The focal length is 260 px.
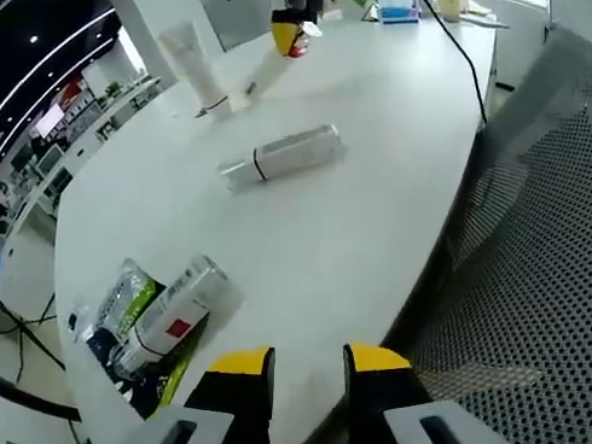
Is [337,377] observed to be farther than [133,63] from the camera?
No

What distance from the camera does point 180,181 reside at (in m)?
0.316

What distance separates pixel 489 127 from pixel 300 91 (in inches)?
11.50

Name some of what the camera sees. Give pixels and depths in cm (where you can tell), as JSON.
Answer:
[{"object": "held tube", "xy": [266, 68]}, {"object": "red label", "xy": [179, 327], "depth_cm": 15.7}, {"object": "silver-white bottle", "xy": [282, 155], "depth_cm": 23.4}]

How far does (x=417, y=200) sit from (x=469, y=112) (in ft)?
0.549

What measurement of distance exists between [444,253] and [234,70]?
2.432 ft

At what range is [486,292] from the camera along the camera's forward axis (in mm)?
118

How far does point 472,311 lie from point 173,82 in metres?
3.023

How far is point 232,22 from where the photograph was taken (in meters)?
2.546

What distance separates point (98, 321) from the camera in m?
0.207

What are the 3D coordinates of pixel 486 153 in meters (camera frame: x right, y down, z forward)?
(0.179, -0.067, 0.187)

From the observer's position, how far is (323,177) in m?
0.230

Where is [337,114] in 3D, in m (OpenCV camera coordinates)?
(0.051, -0.136, 0.298)

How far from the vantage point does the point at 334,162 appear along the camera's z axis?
240 millimetres

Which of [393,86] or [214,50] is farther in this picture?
[214,50]

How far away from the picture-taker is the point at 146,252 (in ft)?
0.817

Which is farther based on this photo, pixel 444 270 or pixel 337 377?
pixel 444 270

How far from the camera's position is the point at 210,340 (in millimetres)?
164
